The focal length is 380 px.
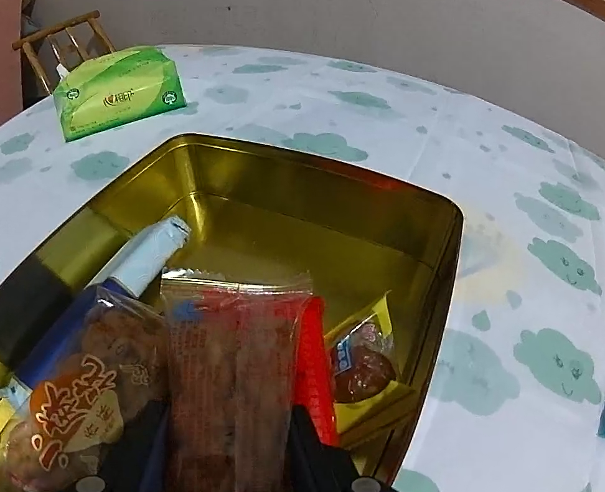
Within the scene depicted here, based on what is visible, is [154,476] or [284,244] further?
[284,244]

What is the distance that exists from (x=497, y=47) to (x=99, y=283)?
1.121 meters

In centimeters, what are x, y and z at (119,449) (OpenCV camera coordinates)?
(-4.2, 4.7, 7.3)

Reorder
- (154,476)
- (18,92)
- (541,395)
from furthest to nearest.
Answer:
(18,92)
(541,395)
(154,476)

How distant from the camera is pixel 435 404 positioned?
15.6 centimetres

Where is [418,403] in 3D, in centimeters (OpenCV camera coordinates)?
(3.7, 4.6, 10.6)

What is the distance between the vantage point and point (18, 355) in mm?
145

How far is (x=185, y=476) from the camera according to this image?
89 mm

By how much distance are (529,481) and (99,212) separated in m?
0.251

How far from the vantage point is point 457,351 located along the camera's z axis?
176 mm

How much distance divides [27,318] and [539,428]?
259mm

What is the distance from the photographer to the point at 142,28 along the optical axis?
1.327 m

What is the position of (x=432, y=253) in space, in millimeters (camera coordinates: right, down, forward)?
(71, 2, 201)

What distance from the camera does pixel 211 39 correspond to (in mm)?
1253

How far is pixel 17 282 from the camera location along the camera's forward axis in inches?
5.49

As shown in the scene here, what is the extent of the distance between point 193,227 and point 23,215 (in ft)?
0.516

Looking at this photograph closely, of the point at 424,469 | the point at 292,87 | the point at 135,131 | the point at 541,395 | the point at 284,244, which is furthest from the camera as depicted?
the point at 292,87

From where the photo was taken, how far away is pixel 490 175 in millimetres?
300

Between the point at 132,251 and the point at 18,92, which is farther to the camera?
the point at 18,92

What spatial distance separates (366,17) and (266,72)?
2.457 ft

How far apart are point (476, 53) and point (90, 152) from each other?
1020 mm

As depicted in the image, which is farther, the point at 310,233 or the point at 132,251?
the point at 310,233

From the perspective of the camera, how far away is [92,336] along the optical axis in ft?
0.388
